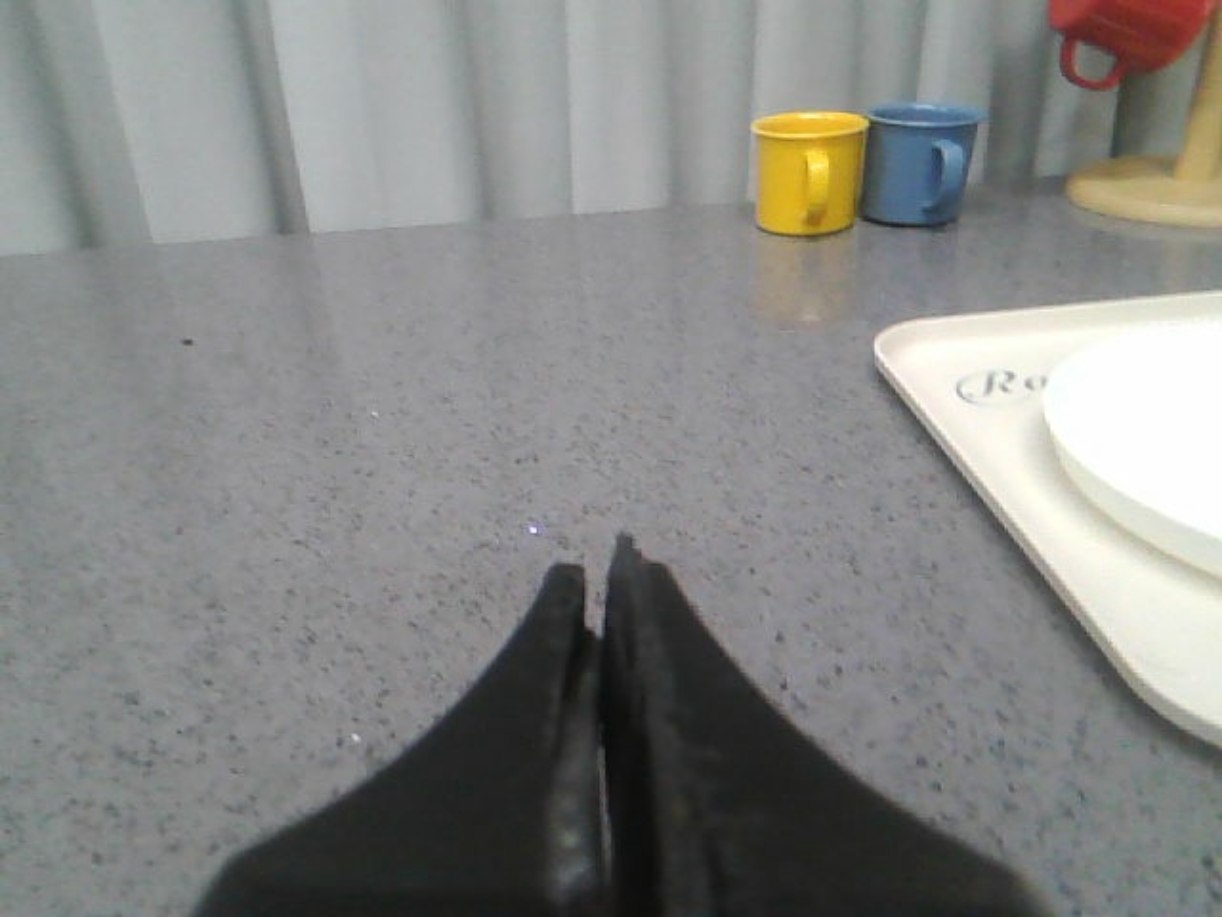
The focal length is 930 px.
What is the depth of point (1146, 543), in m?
0.302
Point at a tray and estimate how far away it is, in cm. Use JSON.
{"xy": [969, 373], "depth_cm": 41.8}
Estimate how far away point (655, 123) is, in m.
0.693
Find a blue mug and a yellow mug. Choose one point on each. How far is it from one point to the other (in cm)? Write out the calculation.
Blue mug: at (919, 148), depth ~ 59.8 cm
Yellow mug: at (812, 151), depth ~ 59.2 cm
Gap across the image ~ 6.9 cm
Depth gap = 59.8 - 59.2 = 0.6 cm
Total distance = sqrt(gap across the image**2 + depth gap**2) = sqrt(6.9**2 + 0.6**2) = 6.9 cm
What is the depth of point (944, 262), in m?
0.561
